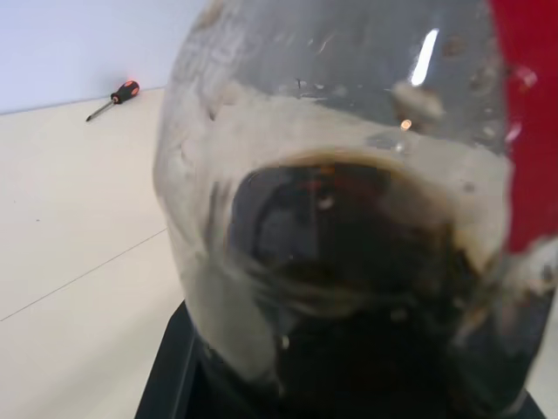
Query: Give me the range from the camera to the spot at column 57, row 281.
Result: Close to 0.264 metres.
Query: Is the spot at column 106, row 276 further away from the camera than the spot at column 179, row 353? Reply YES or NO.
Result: YES
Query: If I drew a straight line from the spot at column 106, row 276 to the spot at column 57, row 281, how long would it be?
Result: Somewhere around 0.035 metres.
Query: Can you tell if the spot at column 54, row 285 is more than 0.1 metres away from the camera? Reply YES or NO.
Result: YES
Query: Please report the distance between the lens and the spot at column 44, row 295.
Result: Estimated at 0.252 metres.
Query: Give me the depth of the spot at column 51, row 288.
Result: About 0.258 metres from the camera.
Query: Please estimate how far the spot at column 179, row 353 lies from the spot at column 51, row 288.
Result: ~0.241 metres
